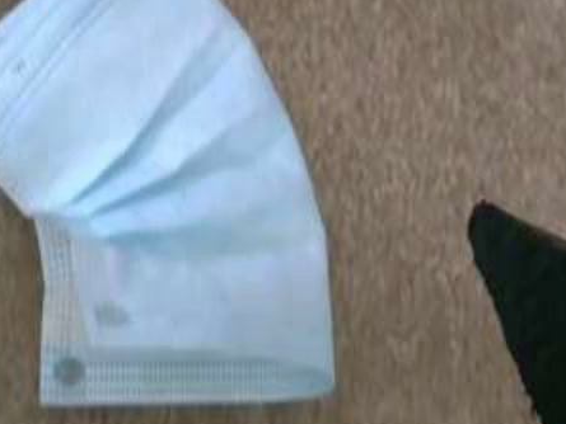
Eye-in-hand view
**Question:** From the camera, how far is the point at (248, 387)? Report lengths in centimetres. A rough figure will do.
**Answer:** approx. 17 centimetres

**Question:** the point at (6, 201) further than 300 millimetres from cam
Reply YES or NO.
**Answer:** NO

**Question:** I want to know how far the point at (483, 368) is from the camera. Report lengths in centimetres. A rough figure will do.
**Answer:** approx. 19 centimetres

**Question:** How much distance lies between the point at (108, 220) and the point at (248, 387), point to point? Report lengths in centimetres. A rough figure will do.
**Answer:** approx. 5 centimetres

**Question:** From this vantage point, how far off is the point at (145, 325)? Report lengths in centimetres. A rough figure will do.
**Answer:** approx. 17 centimetres

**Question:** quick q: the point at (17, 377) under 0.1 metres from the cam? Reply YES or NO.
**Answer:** NO

